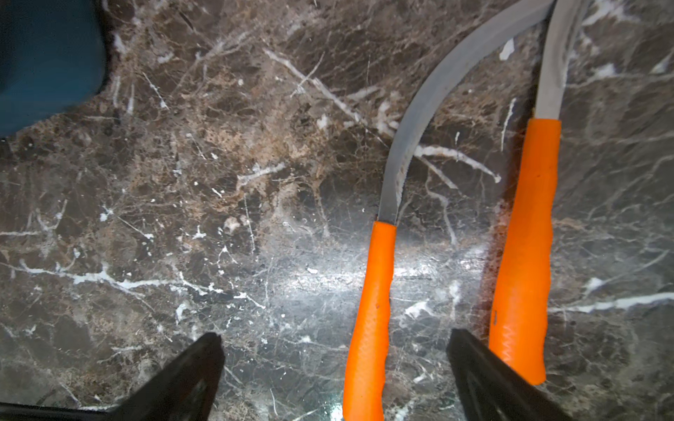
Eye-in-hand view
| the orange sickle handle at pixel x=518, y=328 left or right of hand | right |
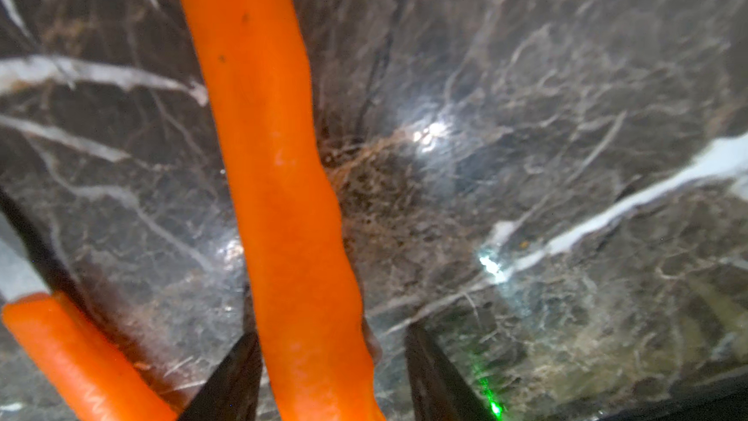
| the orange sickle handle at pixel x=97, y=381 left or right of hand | left |
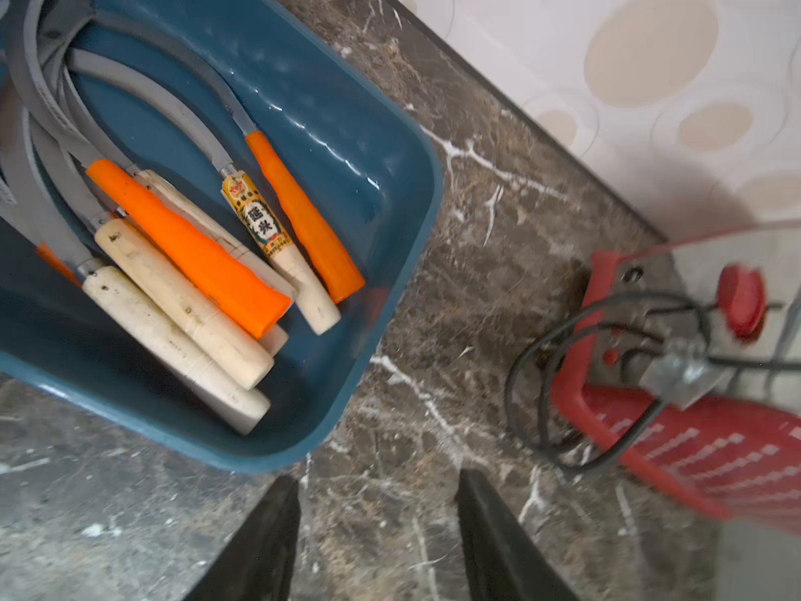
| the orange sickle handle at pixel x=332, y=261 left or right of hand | left |
